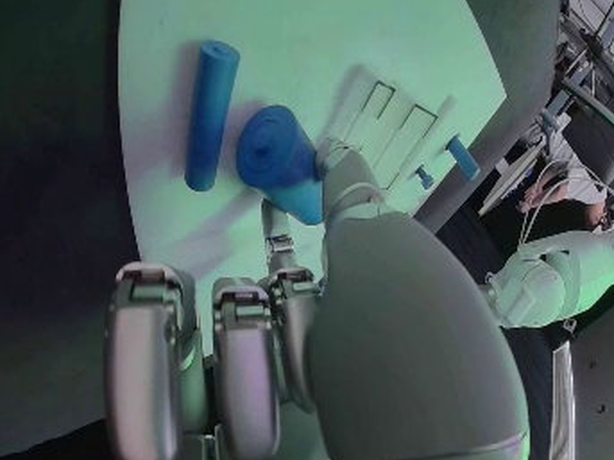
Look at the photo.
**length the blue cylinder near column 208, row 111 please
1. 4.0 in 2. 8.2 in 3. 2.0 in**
3.

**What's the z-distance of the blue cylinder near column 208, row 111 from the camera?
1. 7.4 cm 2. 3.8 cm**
1.

